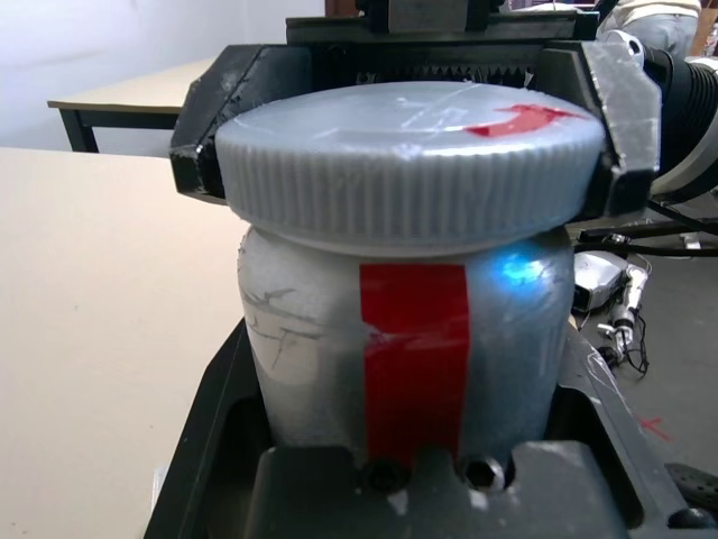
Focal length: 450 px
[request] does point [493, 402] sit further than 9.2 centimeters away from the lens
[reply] No
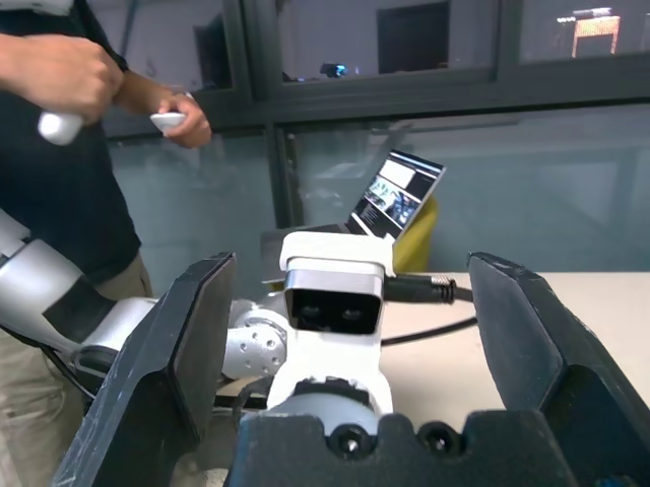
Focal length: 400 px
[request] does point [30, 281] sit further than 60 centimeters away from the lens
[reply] No
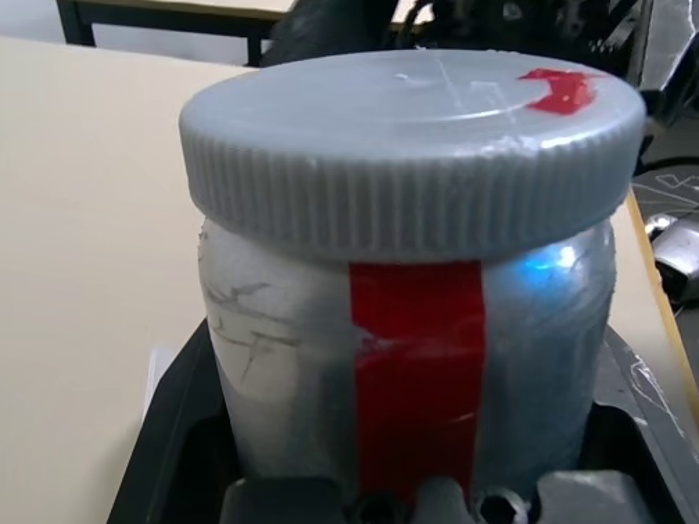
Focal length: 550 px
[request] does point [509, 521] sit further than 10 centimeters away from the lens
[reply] No
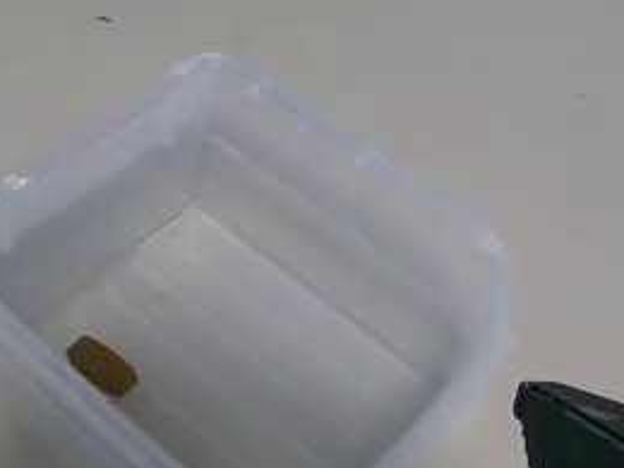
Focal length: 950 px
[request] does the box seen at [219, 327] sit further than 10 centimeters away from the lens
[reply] Yes
